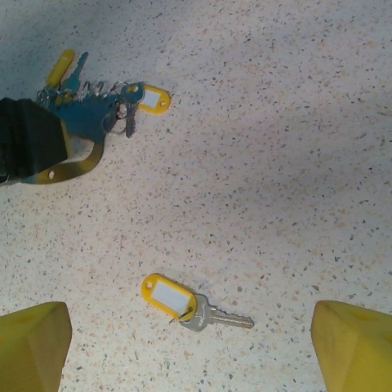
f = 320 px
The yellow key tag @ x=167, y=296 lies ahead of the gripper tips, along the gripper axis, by twelve centimetres.
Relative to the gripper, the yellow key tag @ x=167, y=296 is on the left.
